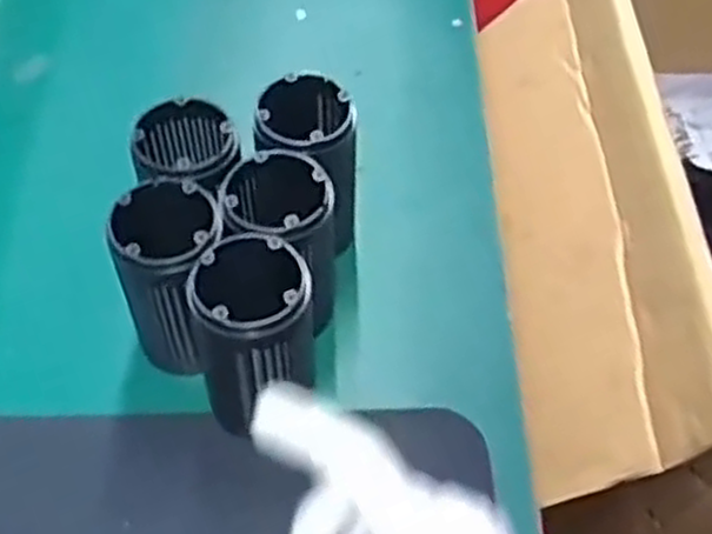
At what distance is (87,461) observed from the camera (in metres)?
0.448

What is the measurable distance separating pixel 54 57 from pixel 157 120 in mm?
219

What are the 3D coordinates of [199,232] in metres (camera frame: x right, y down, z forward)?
(-0.072, -0.016, 0.417)

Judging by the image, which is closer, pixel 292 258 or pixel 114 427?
pixel 292 258

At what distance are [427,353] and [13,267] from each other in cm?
26.9

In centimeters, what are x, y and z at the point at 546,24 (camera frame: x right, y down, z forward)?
(13.1, -16.7, 63.0)

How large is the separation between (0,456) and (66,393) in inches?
4.76

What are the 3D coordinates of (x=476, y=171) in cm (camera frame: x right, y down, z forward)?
(7.5, -6.0, 57.2)

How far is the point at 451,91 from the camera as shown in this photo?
2.008 feet

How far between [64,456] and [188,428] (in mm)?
62

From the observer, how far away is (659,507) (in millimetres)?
533

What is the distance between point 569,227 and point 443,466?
0.177 m

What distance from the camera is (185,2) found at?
0.675 metres

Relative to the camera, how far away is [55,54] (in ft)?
2.086

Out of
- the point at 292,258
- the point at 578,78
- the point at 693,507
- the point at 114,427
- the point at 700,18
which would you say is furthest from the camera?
the point at 700,18

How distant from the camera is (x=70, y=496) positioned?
438 mm

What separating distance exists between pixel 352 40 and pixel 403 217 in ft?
0.542

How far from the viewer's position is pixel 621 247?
1.671ft

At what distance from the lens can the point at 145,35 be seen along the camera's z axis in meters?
0.660

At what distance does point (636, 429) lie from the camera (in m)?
0.467

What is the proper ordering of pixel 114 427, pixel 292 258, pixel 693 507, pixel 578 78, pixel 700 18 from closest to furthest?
pixel 292 258 < pixel 114 427 < pixel 693 507 < pixel 578 78 < pixel 700 18

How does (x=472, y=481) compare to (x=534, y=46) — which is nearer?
(x=472, y=481)

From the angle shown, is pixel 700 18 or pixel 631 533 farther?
pixel 700 18
